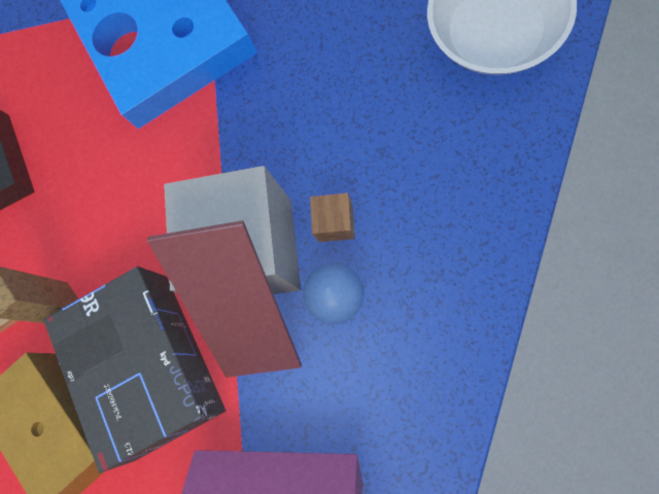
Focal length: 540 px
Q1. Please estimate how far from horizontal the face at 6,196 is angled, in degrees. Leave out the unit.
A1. 90

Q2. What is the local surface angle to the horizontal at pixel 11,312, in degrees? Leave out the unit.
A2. 89

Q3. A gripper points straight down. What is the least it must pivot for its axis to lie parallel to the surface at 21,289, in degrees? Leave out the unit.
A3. 0

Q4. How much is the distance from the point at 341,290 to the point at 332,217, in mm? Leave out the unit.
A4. 56

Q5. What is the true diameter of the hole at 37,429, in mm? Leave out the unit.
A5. 10

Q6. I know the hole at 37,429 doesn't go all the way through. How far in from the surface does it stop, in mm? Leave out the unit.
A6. 6

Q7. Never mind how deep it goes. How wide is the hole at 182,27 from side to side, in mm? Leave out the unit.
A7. 19

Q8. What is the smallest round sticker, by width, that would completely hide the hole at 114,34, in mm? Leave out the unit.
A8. 41

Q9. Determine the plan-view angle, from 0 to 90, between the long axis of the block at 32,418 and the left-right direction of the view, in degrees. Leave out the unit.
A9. 49

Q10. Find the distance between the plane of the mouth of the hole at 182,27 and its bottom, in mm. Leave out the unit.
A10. 19

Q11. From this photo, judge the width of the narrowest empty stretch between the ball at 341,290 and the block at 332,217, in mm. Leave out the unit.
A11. 21

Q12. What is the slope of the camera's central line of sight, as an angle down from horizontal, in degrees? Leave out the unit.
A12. 75

